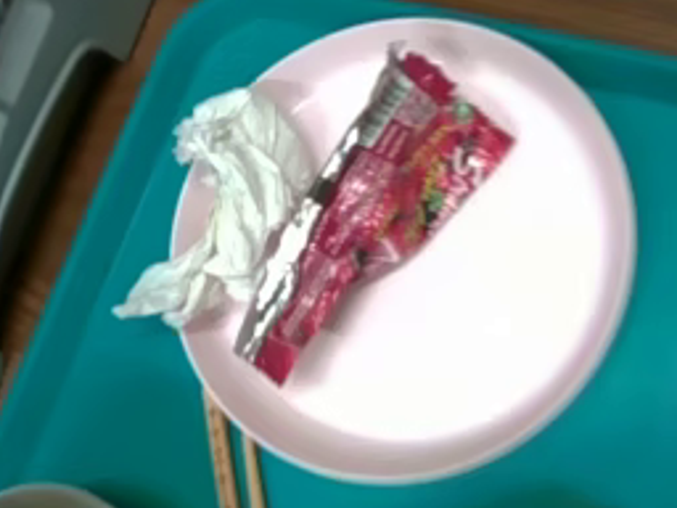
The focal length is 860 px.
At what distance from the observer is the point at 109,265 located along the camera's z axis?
399 mm

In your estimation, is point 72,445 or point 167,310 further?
point 72,445

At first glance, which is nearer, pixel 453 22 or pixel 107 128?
pixel 453 22

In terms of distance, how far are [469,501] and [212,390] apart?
0.350 ft

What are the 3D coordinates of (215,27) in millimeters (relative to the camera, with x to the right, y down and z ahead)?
(-59, -108, 407)

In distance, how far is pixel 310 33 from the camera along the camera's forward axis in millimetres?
392

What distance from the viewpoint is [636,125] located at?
13.27 inches

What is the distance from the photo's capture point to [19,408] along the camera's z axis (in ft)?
1.26

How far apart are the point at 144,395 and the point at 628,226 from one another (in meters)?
0.21

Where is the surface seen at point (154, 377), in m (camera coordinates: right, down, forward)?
(-0.080, 0.053, 0.378)

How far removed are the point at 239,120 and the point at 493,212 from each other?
109 mm

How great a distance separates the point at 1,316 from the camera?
0.41m

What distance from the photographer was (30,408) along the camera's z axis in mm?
385

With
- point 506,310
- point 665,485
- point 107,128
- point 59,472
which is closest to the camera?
point 665,485

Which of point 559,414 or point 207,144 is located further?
point 207,144

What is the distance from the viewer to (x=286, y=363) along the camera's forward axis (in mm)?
320

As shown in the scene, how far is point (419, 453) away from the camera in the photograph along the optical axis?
321 millimetres

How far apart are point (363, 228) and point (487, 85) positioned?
0.08 metres

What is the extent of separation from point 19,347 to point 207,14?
181 mm

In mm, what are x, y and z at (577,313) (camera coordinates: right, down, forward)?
(87, 21, 314)

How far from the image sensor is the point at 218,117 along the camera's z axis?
0.35 m

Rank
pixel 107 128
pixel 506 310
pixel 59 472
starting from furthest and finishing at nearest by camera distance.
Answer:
pixel 107 128, pixel 59 472, pixel 506 310

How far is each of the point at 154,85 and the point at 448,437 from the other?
0.21 m
